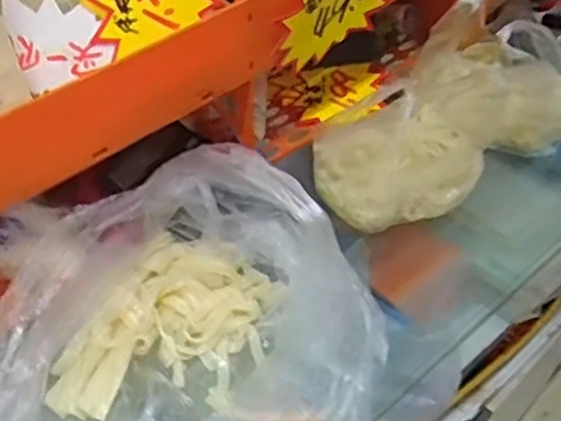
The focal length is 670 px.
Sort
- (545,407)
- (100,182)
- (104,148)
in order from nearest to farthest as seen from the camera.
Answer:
(104,148), (100,182), (545,407)

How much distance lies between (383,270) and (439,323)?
0.097 meters

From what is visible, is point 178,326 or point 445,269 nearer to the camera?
point 178,326

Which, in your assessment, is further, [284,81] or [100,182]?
[284,81]

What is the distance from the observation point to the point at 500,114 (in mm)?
754

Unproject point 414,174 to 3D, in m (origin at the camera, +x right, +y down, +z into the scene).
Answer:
(0.132, -0.036, 0.669)

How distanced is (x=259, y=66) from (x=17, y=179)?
0.251m

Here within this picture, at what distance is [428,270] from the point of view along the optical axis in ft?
2.711

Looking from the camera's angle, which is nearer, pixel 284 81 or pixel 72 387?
pixel 72 387

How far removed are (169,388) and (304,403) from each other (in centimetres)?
11.2

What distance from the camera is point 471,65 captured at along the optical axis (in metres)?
0.766

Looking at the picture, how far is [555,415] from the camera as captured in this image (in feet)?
5.252

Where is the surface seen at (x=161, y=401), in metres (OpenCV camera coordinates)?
(-0.098, 0.155, 0.551)

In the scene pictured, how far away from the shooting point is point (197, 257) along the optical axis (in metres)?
0.633

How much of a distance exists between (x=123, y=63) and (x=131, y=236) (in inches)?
5.94

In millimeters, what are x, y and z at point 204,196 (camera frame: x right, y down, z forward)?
(-70, -13, 610)

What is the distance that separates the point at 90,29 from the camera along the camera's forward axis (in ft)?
1.811

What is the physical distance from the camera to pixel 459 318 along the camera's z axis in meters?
0.830

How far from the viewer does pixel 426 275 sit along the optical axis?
0.825 m

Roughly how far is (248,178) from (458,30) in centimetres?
34.6

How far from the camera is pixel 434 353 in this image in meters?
0.671

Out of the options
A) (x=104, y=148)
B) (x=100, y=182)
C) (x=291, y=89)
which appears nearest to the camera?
(x=104, y=148)

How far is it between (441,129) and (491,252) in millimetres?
212
